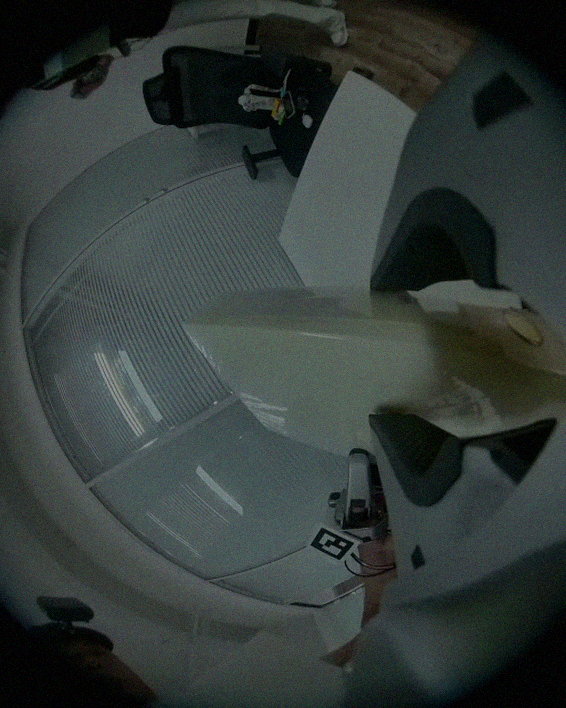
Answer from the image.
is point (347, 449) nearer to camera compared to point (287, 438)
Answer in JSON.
{"result": true}
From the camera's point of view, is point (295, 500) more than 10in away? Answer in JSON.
{"result": true}
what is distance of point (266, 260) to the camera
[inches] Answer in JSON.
{"result_in": 26.0}
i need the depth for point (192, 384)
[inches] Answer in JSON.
{"result_in": 23.3}
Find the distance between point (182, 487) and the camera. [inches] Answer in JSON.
{"result_in": 22.0}
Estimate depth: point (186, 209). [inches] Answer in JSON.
{"result_in": 23.1}
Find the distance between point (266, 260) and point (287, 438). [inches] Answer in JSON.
{"result_in": 30.0}
